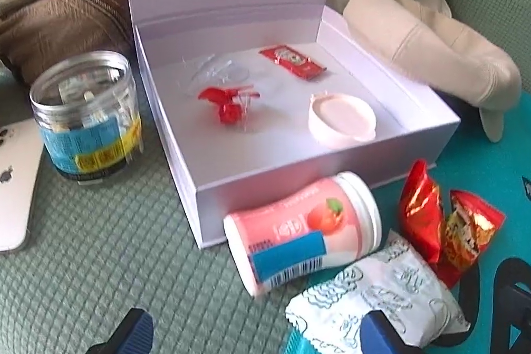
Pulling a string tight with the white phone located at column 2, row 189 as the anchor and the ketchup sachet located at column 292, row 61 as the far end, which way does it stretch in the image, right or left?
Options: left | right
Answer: right
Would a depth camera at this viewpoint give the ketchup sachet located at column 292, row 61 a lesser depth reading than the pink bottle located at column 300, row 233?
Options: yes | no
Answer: no
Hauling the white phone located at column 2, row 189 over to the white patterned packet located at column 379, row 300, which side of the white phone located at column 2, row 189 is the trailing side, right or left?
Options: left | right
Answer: left
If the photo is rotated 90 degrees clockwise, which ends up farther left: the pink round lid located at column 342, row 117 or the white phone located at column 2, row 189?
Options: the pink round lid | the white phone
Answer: the white phone
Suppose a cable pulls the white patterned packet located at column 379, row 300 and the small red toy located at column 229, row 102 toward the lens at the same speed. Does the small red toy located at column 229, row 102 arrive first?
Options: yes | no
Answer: no
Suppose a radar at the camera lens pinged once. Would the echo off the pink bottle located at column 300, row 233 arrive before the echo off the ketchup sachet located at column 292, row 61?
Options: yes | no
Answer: yes
